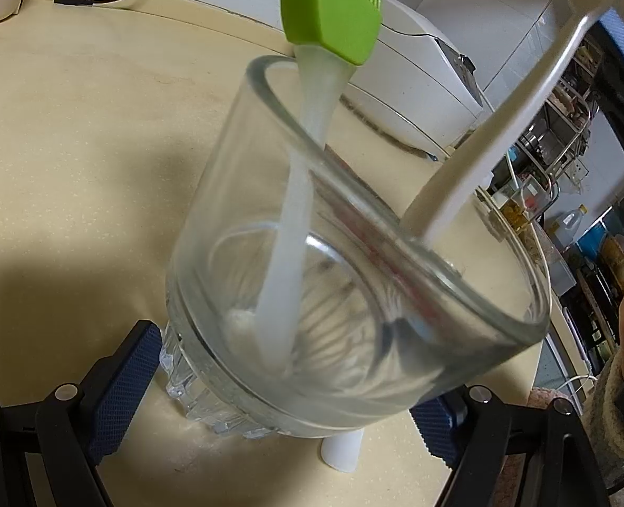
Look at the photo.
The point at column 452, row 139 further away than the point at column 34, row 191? yes
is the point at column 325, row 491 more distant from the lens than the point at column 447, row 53 no
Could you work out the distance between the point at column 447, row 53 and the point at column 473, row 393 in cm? approximately 46.9 cm
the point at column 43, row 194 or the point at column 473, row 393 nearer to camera the point at column 473, row 393
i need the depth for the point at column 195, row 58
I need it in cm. approximately 33.0 cm
